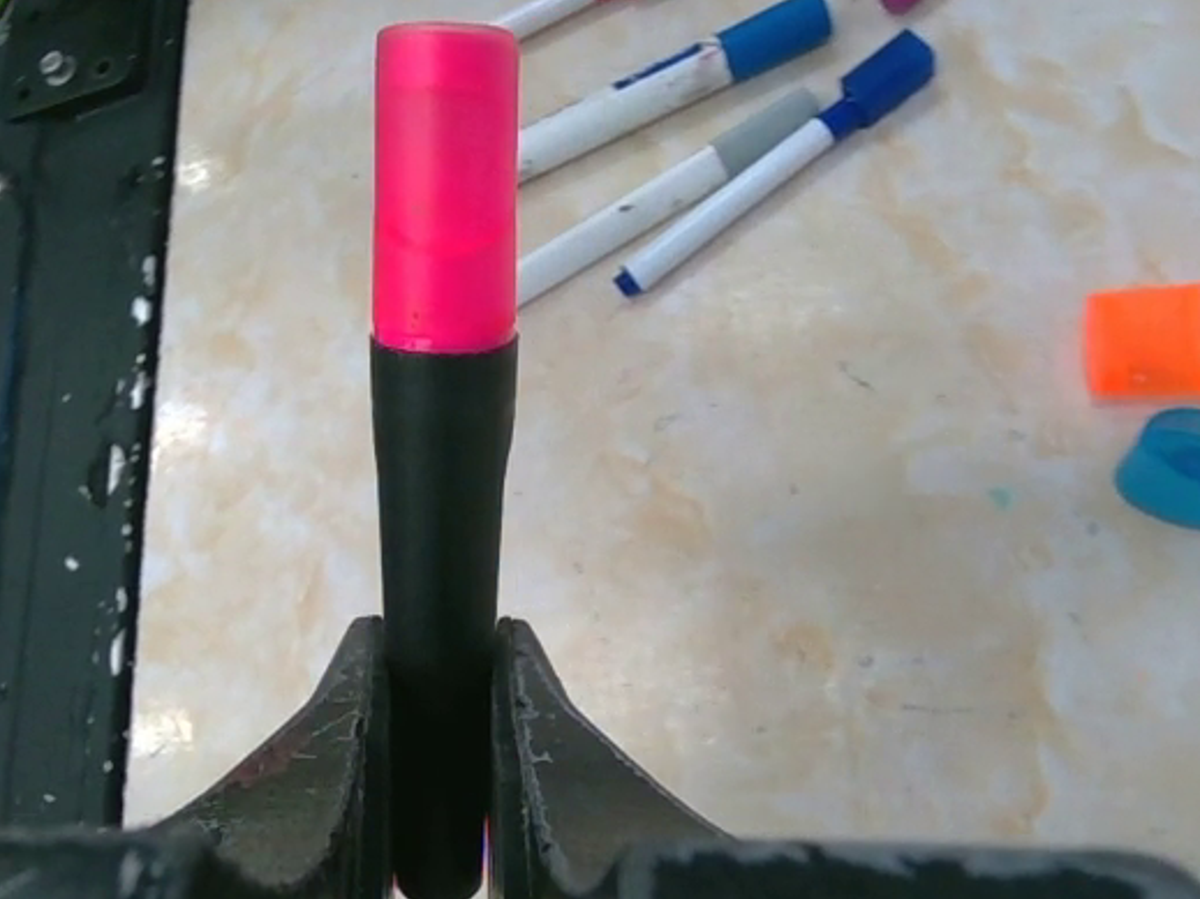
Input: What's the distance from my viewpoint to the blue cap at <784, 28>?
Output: 11.3 inches
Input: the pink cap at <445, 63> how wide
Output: 0.6 inches
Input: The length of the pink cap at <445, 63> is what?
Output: 1.2 inches
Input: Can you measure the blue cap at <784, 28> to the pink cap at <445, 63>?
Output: 9.1 inches
